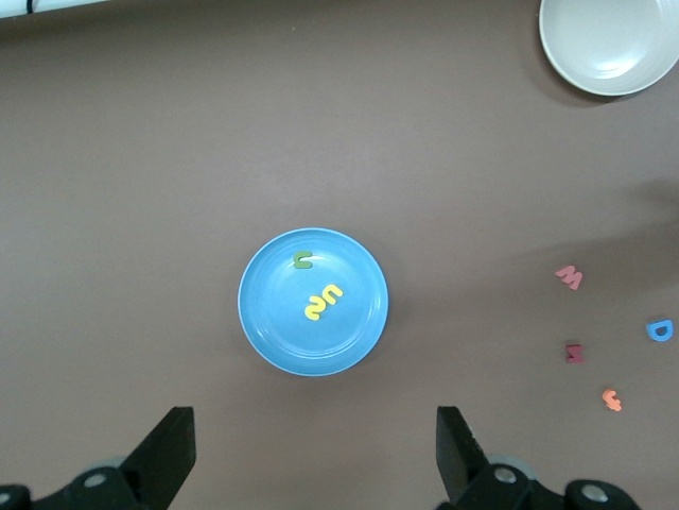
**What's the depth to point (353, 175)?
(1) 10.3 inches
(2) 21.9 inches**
2

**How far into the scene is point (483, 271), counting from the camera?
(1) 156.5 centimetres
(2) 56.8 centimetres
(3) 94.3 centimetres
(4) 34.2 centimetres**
2

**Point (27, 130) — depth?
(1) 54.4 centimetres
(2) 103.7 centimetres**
1

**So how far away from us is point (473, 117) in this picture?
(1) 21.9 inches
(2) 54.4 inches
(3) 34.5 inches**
1

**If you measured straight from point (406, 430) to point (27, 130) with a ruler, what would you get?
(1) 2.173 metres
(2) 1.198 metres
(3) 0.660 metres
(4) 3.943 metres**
3

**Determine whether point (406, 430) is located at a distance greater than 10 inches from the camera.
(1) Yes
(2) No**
1

